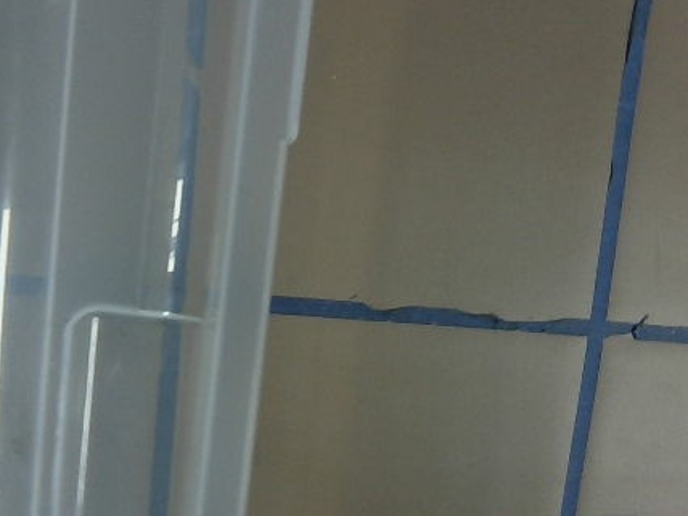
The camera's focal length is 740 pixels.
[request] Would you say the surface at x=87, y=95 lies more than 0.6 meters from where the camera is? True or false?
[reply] False.
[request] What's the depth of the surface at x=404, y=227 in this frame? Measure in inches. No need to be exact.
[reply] The camera is 16 inches from the surface at x=404, y=227.
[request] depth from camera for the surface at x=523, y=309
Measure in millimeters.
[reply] It's roughly 420 millimeters from the lens.
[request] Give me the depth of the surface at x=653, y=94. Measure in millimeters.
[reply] It's 415 millimeters away.
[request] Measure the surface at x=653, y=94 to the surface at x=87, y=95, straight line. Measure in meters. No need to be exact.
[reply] They're about 0.30 meters apart.
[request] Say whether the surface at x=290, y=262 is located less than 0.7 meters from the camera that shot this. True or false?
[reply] True.
